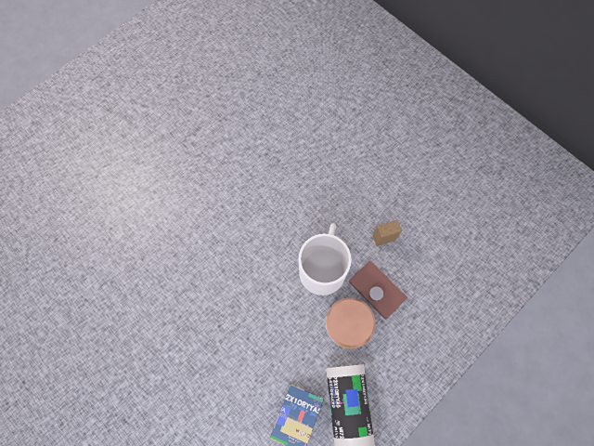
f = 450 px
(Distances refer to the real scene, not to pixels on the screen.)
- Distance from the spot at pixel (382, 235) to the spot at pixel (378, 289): 9.7 cm
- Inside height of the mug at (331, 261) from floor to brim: 9.8 cm
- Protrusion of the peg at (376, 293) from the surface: 1.0 cm
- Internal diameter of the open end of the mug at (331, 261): 7.8 cm
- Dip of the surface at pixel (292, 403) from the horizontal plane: 0 degrees
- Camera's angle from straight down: 18 degrees
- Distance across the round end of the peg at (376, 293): 2.4 cm
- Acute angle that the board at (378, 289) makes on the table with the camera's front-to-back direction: 41 degrees
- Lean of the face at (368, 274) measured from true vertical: 90 degrees
